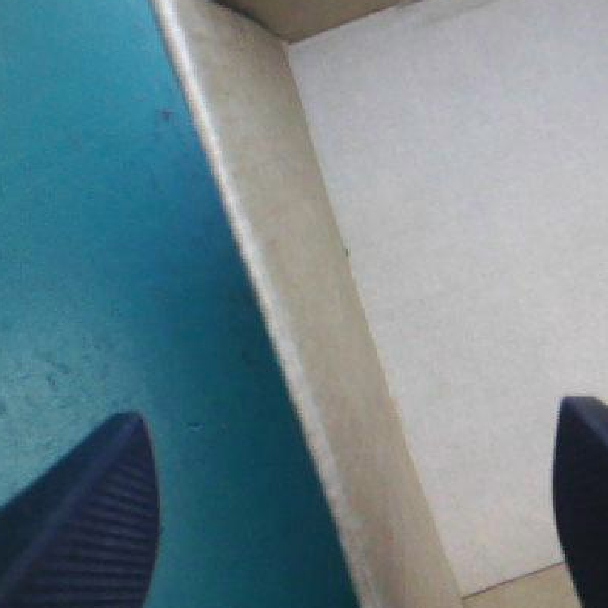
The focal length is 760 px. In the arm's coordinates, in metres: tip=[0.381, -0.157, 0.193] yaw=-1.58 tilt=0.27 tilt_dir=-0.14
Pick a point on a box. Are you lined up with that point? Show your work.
Box: pixel (528, 167)
Where the gripper would land: (351, 427)
Gap right in the picture ≈ 0.060 m
Gap up in the picture ≈ 0.048 m
Picture right, in the arm's axes = (cos(yaw), sin(yaw)) = (cos(-1.58), sin(-1.58)) = (-0.009, -1.000)
Picture up, in the arm's axes = (-sin(yaw), cos(yaw)) = (1.000, -0.009)
Move = gap right × picture right + gap up × picture up = 0.060 × (-0.009, -1.000) + 0.048 × (1.000, -0.009) = (0.047, -0.060) m
New position = tip + move = (0.381, -0.157) + (0.047, -0.060) = (0.428, -0.217) m
Distance to move = √(0.047² + (-0.060)²) = 0.076 m
Lined up (within 0.02 m)? 0.076 ≥ 0.02, so no
